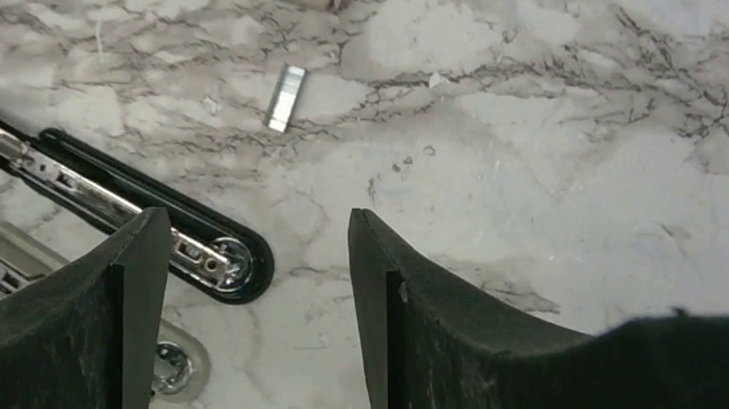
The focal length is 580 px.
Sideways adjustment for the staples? My estimate is 8 millimetres to the right.
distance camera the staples I'd say 317 millimetres.
